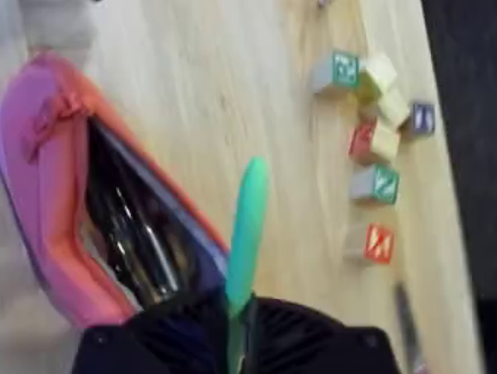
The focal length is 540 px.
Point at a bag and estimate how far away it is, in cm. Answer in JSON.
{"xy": [125, 248], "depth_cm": 36.2}
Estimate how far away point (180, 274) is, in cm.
37.2
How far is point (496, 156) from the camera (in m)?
2.009
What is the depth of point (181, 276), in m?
0.373
